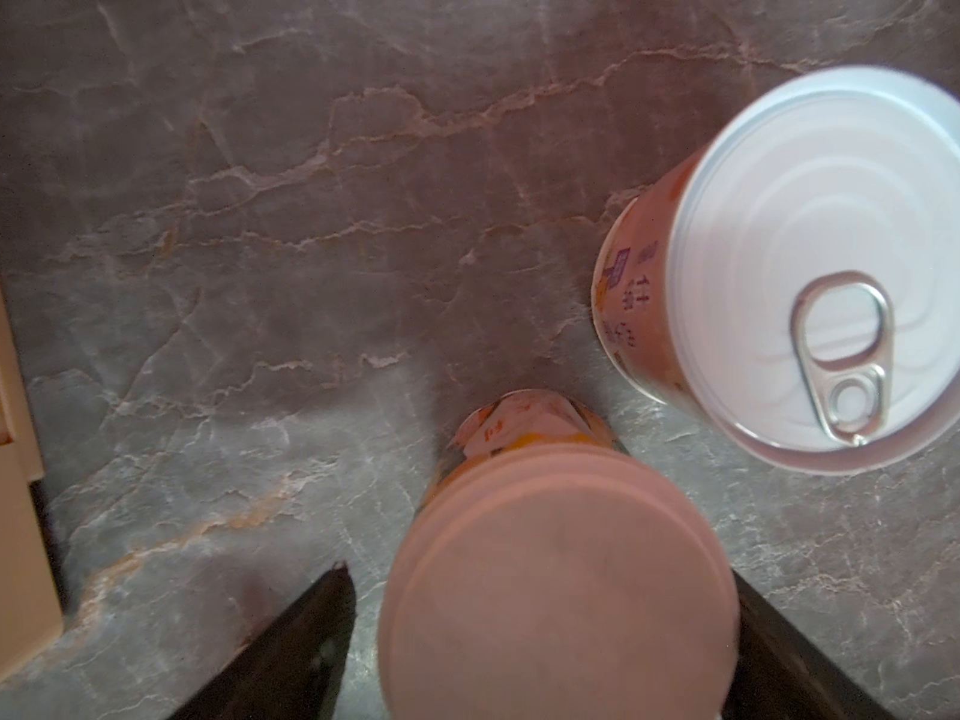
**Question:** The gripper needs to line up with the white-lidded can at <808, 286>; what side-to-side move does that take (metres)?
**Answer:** 0.057 metres to the right

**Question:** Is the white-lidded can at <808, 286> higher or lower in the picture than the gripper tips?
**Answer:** Higher

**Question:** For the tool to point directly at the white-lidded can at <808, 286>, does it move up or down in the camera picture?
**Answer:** Up

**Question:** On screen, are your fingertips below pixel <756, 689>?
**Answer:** No

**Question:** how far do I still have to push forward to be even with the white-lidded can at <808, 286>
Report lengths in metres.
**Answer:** 0.017 metres

